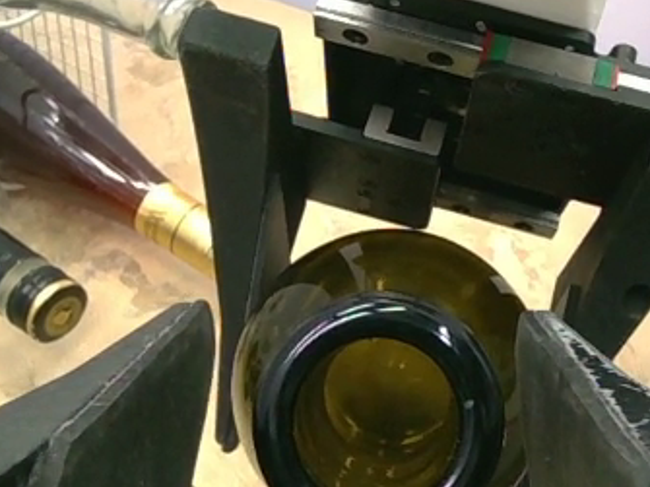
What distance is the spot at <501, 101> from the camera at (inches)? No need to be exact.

About 7 in from the camera.

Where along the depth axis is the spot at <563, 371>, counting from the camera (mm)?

108 mm.

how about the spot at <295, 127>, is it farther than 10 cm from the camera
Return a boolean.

true

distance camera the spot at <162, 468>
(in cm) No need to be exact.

Around 12 cm.

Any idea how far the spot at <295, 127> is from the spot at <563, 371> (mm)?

Estimated: 127 mm.

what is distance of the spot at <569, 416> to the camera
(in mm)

Looks like 101 mm.

